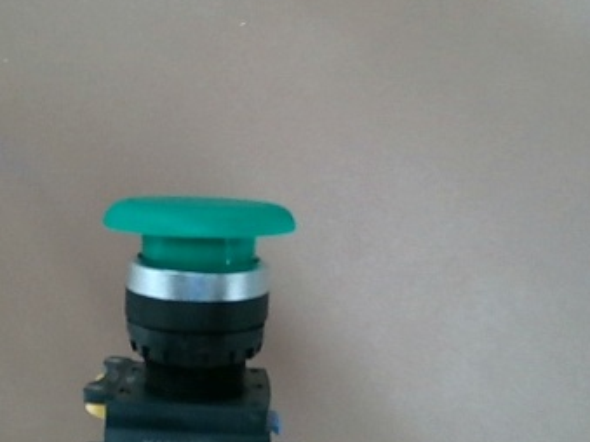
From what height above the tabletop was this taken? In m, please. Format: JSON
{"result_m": 0.417}
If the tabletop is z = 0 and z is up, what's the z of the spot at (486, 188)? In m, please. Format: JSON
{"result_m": 0.000}
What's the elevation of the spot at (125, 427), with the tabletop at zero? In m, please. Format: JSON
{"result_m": 0.294}
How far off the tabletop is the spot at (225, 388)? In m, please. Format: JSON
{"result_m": 0.288}
